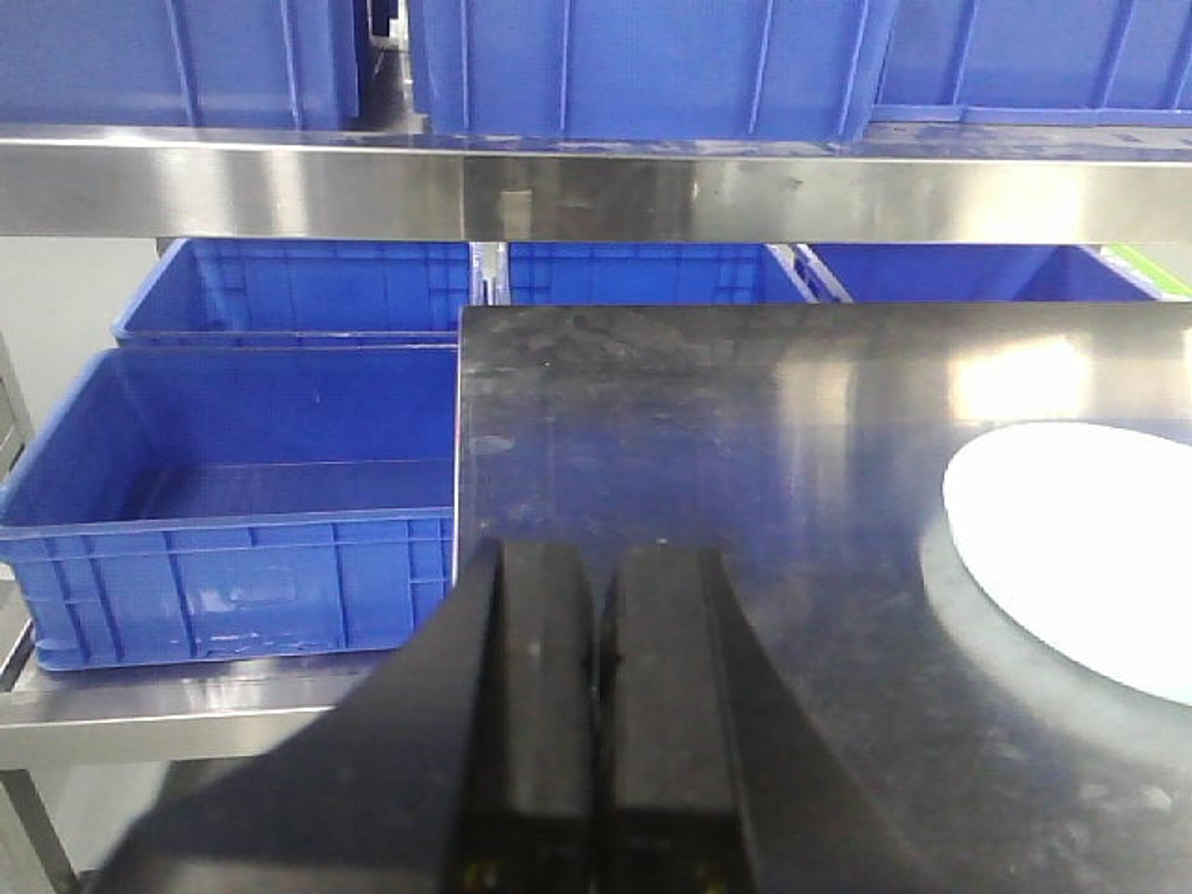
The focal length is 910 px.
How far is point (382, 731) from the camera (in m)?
0.075
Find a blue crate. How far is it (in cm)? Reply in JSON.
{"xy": [183, 464], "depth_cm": 107.4}
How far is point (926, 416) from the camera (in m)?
0.512
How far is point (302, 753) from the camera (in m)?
0.072
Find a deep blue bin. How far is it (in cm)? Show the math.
Position in the image: (615, 69)
Edges: (414, 69), (880, 69)
Size in the image = 880 - 414 = 466 px
Physical size ~ 30.3 cm
Distance = focal length * physical size / size in the image = 910 * 30.3 / 466 = 59.2 cm
